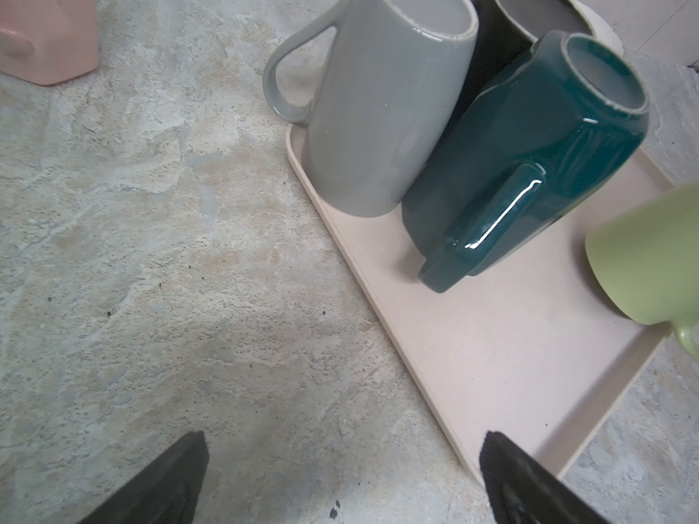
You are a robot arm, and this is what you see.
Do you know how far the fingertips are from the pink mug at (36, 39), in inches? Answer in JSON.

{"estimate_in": 9.6}

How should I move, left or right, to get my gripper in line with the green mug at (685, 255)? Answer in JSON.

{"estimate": "right"}

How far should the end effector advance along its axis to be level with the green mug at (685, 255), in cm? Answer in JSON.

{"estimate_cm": 11.4}

